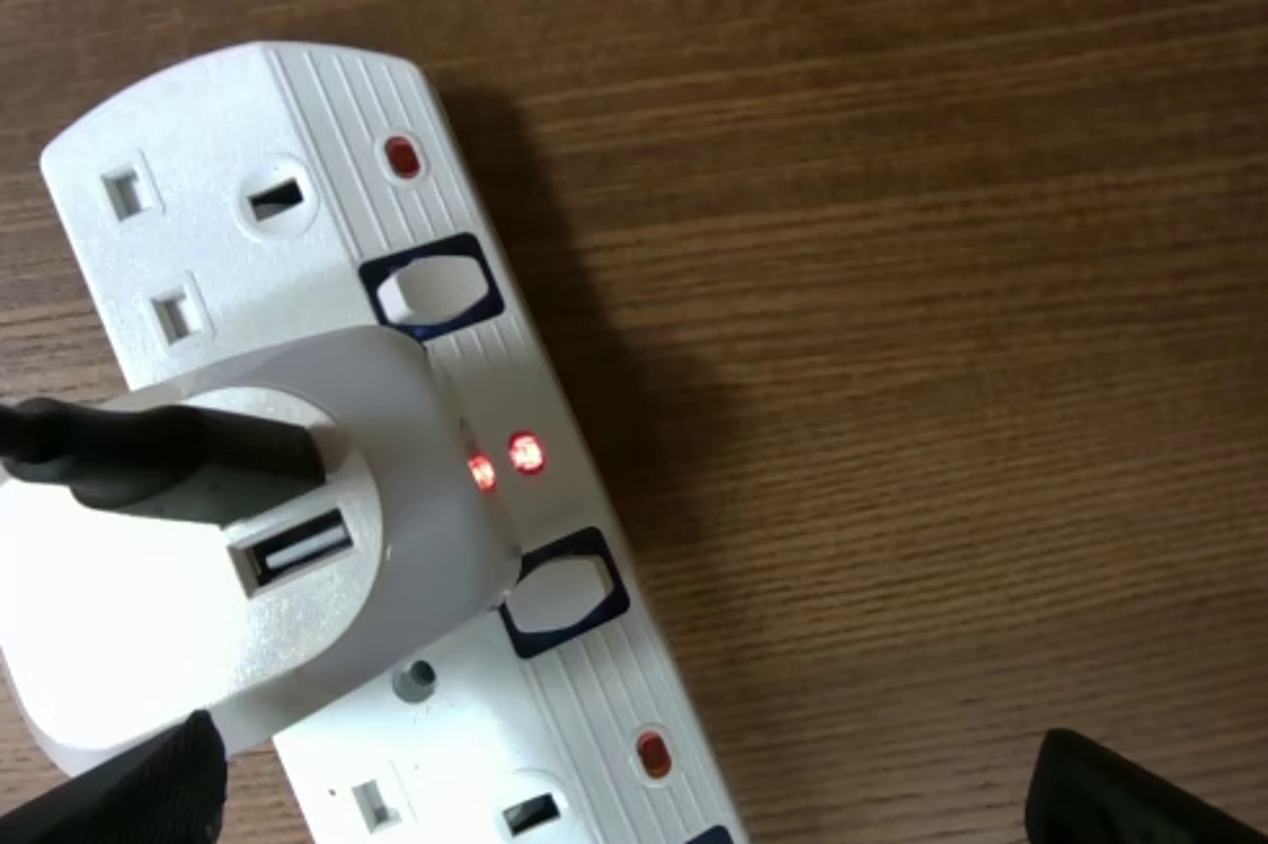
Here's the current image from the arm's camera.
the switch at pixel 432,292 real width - 0.011 metres
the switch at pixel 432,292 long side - 0.018 metres
